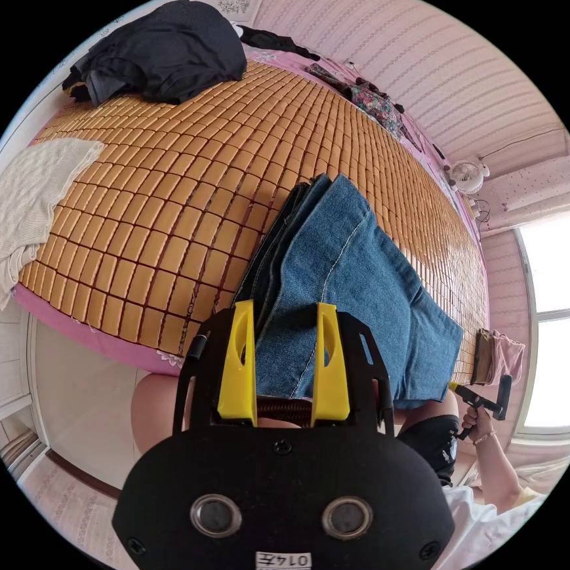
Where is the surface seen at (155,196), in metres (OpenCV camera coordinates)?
(-0.169, -0.119, 0.194)

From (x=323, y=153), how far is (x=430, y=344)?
488 millimetres

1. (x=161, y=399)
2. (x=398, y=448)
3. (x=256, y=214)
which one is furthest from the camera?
(x=256, y=214)

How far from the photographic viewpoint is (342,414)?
56 mm

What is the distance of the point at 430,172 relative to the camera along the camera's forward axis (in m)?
0.674

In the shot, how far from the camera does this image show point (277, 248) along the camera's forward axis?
193mm

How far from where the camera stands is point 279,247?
19.3cm

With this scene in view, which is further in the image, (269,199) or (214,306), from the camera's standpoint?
(269,199)

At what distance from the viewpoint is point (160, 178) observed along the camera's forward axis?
199 millimetres

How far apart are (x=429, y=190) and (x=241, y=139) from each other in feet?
2.500

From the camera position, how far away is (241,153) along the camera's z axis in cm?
25.3

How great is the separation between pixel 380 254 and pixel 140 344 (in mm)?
349

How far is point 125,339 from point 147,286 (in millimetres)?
66

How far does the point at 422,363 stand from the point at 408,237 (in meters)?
0.308

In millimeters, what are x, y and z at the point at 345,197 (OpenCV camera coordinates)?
(75, -112, 213)

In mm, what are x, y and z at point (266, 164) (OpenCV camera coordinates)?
(-30, -194, 265)

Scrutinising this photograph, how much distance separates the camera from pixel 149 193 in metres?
0.192

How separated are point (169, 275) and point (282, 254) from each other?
0.130m

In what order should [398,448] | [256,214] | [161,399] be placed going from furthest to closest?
[256,214] > [161,399] > [398,448]

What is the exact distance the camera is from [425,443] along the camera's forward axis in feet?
0.903

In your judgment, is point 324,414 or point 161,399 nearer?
point 324,414

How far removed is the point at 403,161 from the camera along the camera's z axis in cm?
52.2

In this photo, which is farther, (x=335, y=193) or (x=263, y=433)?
(x=335, y=193)
